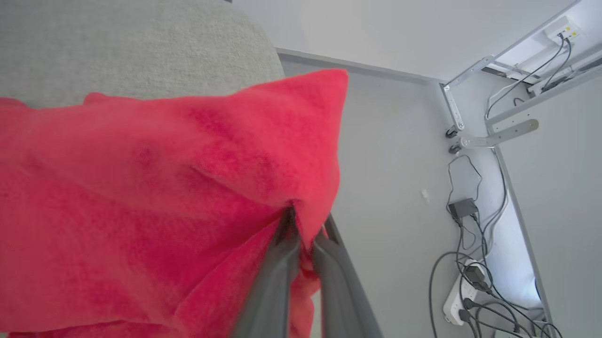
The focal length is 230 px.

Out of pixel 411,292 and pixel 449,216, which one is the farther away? Pixel 449,216
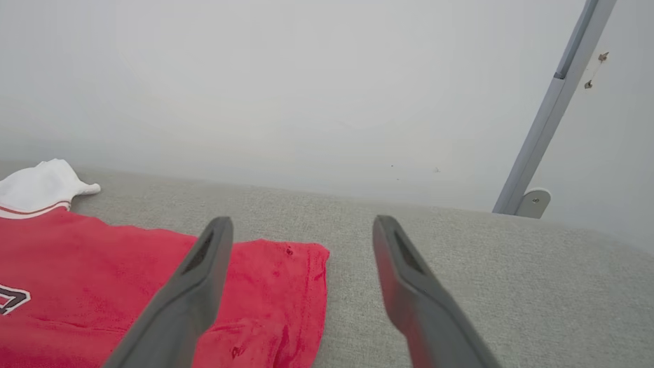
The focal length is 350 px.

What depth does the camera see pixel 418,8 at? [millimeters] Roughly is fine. Around 404 mm
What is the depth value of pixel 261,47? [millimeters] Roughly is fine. Around 445 mm
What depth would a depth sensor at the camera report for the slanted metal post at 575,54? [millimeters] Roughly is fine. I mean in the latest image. Around 455 mm
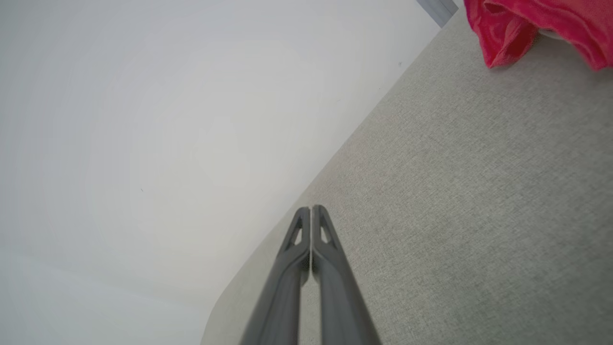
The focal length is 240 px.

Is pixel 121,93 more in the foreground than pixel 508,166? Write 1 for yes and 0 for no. 0
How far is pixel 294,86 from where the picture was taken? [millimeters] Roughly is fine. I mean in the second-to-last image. Around 477 mm
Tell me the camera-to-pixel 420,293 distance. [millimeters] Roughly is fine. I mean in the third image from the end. Around 483 mm
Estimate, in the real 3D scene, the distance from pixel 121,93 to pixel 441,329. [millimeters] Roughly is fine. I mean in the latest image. Around 599 mm
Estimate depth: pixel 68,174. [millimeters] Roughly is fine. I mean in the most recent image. Around 498 mm
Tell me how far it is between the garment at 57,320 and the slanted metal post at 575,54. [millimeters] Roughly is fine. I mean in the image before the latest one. Around 618 mm
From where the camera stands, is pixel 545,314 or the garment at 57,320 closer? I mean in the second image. The garment at 57,320
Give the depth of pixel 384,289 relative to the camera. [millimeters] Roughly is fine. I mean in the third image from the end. Around 471 mm
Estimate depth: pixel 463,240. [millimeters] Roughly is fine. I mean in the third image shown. Around 164 mm
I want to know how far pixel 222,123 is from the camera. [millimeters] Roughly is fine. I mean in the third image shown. Around 498 mm
